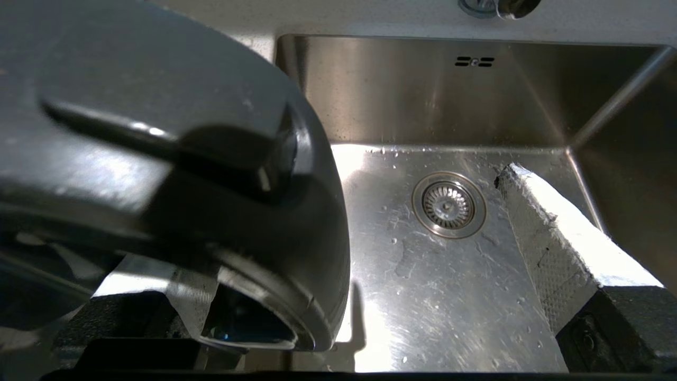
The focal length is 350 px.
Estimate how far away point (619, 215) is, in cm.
49.5
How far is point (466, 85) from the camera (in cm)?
46.2
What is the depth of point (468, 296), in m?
0.473
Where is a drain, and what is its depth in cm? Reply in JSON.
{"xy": [447, 200], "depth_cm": 54.2}
